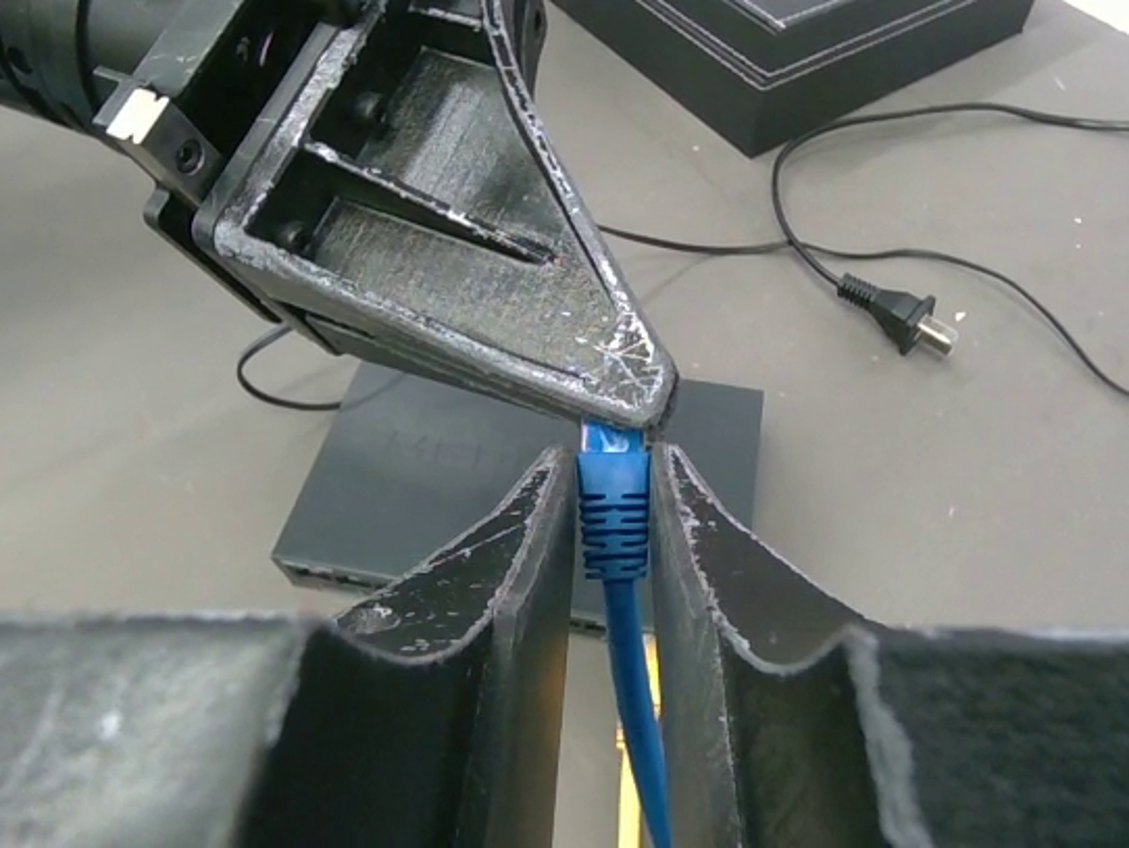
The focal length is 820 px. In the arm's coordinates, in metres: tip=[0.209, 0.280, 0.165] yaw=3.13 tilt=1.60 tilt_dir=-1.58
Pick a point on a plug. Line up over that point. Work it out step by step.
Plug: pixel (905, 315)
Spot straight below the gripper: (612, 465)
Offset right in the image ≈ 0.126 m
Offset up in the image ≈ 0.158 m
Image right, in the arm's axes = (cos(yaw), sin(yaw)) = (cos(3.13), sin(3.13)) = (-1.000, 0.012)
Image up, in the arm's axes = (-sin(yaw), cos(yaw)) = (-0.012, -1.000)
Move = offset right × image right + offset up × image up = 0.126 × (-1.000, 0.012) + 0.158 × (-0.012, -1.000) = (-0.128, -0.156) m
Goal = tip + move = (0.209, 0.280) + (-0.128, -0.156) = (0.081, 0.124) m
Distance to move = √((-0.128)² + (-0.156)²) = 0.202 m
Lined up before moving (within 0.02 m)? 0.202 ≥ 0.02, so no
